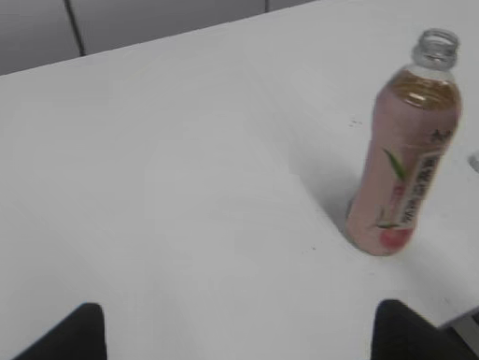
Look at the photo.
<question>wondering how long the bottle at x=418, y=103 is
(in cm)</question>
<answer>About 19.7 cm</answer>
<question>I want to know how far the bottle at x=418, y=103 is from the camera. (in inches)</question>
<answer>About 12.5 in</answer>
